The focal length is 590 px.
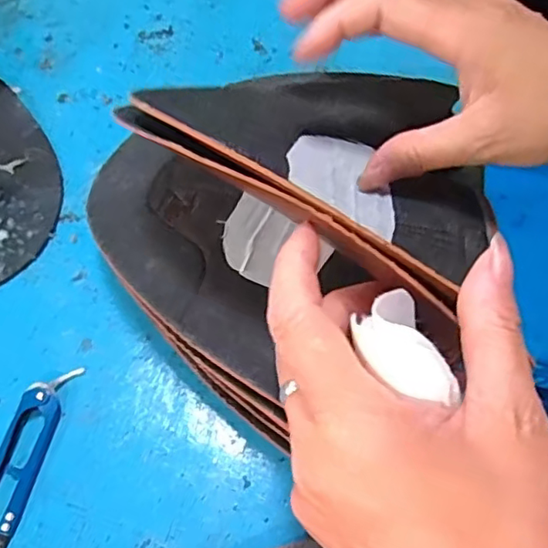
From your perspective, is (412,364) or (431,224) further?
(431,224)

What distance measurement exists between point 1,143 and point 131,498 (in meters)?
0.220

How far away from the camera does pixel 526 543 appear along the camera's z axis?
0.149 meters

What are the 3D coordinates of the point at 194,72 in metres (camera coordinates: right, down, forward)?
(-0.049, -0.118, 0.388)

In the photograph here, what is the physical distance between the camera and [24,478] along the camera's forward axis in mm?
264

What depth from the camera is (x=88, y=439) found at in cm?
27.6

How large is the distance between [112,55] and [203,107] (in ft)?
0.468

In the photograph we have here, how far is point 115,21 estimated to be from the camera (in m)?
0.405

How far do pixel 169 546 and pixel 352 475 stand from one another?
0.460 ft

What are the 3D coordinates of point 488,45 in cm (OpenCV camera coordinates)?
(8.8, -9.0, 26.2)

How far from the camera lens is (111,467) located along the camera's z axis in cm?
27.0

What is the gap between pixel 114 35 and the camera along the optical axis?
1.309 ft

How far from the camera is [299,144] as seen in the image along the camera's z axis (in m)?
0.299

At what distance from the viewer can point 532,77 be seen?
266 mm

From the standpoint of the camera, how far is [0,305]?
0.309m

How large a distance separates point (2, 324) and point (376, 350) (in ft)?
0.722

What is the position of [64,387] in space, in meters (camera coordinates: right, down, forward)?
(-0.106, 0.059, 0.289)

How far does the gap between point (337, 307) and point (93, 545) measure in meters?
0.160

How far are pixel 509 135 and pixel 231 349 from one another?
0.152 m
